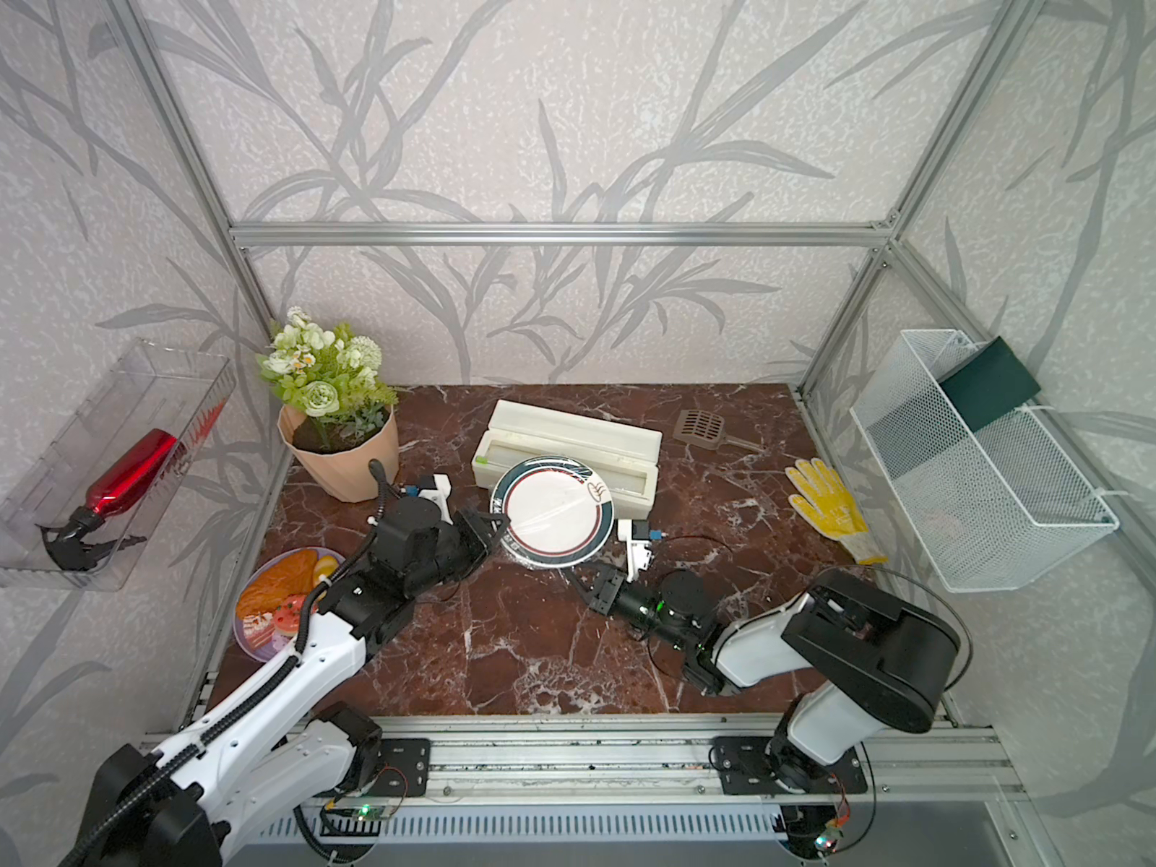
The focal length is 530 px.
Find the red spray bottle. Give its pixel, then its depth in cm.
(74, 543), 59.8 cm
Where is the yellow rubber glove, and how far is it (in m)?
(821, 510), 1.016 m
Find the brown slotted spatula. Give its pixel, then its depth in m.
(702, 428), 1.127 m
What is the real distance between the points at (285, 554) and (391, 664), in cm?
27.8
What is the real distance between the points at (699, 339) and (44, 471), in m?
1.123
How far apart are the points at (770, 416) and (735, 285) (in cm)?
30.9
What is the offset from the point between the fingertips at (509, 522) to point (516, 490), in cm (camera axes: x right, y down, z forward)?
1.1, -4.4, 3.4
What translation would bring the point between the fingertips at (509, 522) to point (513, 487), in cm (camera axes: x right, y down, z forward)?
0.5, -4.8, 3.3
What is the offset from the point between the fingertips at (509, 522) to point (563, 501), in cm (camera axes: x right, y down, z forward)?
8.0, -2.9, 2.0
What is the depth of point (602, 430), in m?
1.035
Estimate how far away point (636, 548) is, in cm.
77.6
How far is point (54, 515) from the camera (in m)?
0.637
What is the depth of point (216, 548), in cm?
95.4
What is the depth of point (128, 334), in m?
0.754
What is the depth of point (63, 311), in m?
0.648
